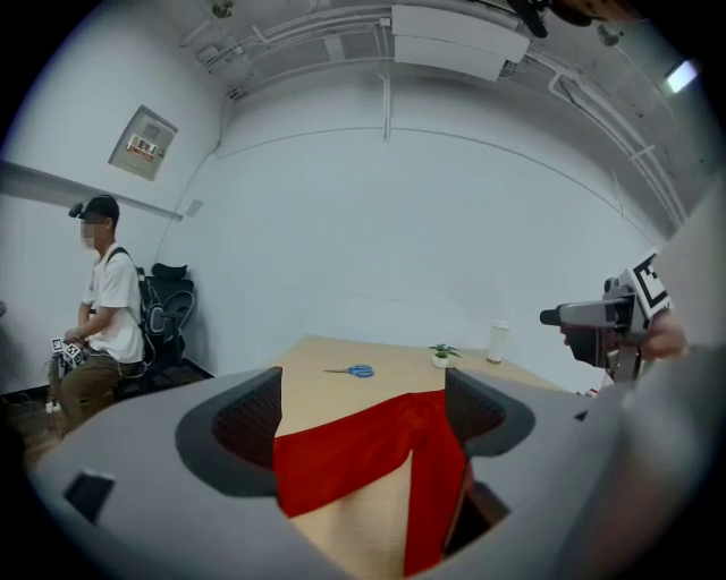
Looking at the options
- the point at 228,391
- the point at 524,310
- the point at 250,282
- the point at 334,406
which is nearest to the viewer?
the point at 228,391

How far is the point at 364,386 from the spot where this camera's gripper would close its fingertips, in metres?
0.381

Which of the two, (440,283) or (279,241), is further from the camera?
(279,241)

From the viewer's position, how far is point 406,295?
0.906 metres

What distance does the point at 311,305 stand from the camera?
0.979m

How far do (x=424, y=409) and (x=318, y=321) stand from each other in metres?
0.775

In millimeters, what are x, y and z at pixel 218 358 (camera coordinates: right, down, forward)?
(-1220, 577, 1099)

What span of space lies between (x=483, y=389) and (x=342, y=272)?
3.010ft

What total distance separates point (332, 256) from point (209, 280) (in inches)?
43.23

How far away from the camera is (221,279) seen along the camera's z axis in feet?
3.552

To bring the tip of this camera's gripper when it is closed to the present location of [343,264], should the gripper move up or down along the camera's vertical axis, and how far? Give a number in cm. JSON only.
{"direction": "up", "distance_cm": 19.2}

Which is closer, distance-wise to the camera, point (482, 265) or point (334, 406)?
point (334, 406)

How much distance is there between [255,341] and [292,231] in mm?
786

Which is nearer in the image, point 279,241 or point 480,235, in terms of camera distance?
point 480,235

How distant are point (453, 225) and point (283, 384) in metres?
1.044

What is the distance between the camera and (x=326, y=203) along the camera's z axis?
96.9 centimetres

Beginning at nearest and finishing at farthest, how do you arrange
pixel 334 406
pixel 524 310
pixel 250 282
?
pixel 334 406
pixel 524 310
pixel 250 282

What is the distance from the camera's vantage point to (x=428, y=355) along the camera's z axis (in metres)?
0.719

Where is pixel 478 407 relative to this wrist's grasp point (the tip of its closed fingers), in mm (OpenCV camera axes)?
(49, 7, -43)

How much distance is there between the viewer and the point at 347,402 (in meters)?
0.350

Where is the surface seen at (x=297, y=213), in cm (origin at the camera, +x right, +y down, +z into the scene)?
(-43.3, -48.1, 99.4)

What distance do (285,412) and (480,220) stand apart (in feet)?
3.914

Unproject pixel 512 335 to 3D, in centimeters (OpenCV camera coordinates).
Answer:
(86.3, 27.8, 81.4)

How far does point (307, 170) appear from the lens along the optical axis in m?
0.989

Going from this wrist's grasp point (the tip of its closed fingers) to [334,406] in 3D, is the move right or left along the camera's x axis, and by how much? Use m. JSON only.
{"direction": "left", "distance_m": 0.078}

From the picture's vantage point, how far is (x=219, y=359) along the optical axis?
3.601 feet

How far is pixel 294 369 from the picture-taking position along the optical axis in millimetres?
453
